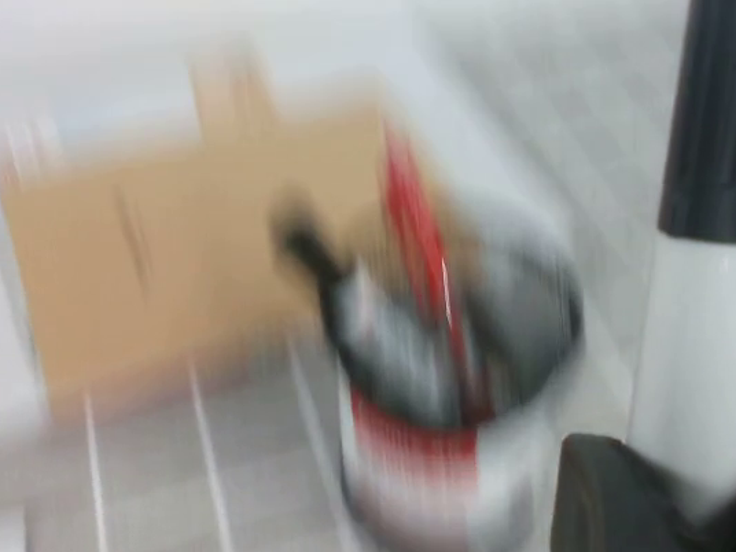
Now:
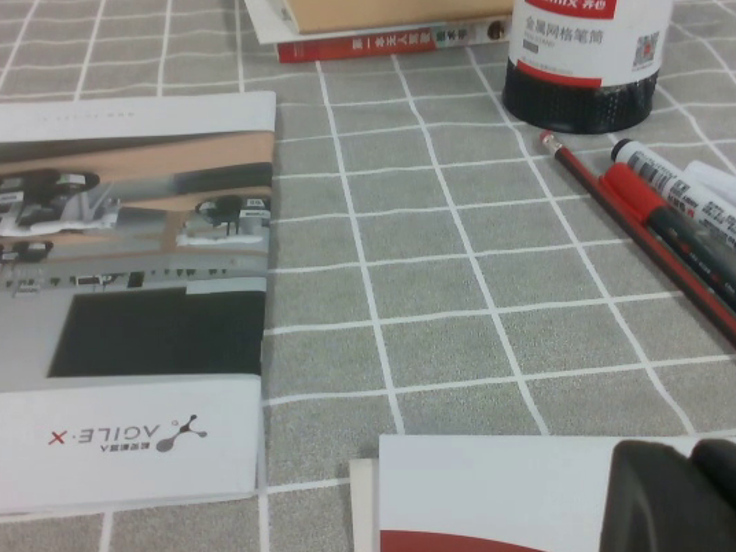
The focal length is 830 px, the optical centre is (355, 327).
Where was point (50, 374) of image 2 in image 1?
out of view
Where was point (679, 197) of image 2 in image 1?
out of view
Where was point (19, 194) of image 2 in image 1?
out of view
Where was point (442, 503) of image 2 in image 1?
out of view
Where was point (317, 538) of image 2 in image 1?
out of view
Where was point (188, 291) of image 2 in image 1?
out of view
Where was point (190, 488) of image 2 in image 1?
out of view
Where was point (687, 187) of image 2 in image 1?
out of view
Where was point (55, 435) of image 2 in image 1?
out of view
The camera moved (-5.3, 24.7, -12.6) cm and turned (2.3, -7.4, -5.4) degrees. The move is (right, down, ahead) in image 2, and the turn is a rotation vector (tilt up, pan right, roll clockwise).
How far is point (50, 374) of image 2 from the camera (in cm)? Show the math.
In image 1: out of view, so can't triangulate
Depth by eye ≈ 31.0 cm
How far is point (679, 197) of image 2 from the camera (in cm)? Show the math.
In image 1: out of view, so can't triangulate
Depth by eye ≈ 37.6 cm
